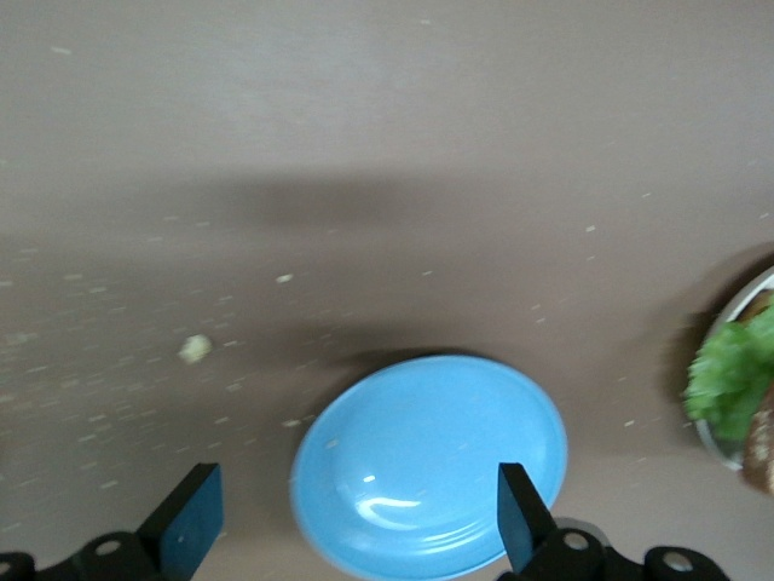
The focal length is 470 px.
side offset from the fingertips to the lettuce (mm): right 253
sideways and up-down gripper shift to the blue plate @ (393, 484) (mm): right 12, then down 99
fingertip plane to the lettuce (mm): 166
